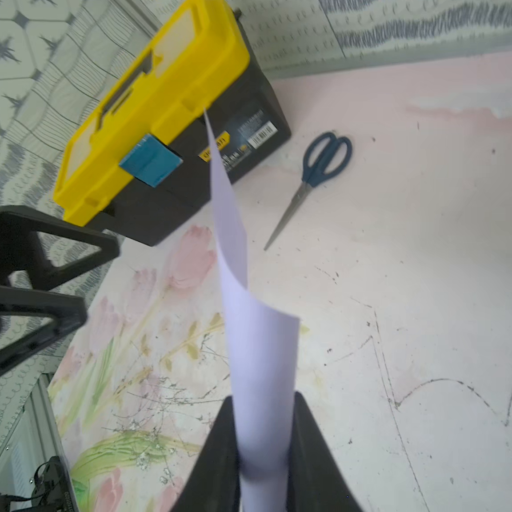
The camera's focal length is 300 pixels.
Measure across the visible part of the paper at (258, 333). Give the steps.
Physical span ≈ 1.5 cm
Edges: (226, 337), (298, 330)
Apparent span = √((298 − 226)² + (337 − 330)²) = 72 px
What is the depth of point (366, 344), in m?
0.283
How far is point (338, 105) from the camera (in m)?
0.419
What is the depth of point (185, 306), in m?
0.458
